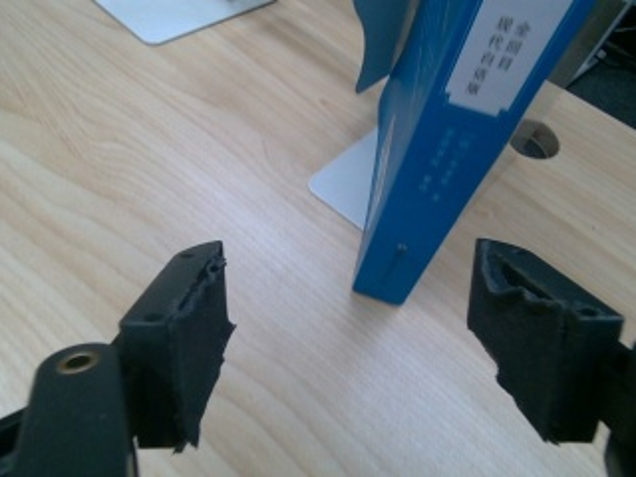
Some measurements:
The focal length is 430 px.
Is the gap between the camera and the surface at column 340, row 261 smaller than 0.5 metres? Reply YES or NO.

YES

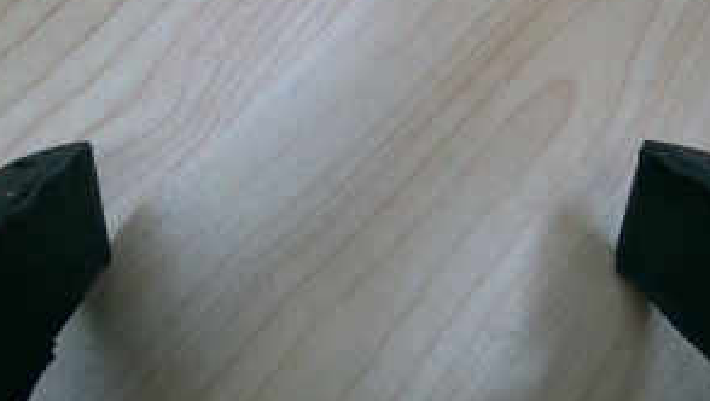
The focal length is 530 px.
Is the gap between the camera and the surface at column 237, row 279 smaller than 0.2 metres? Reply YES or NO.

YES

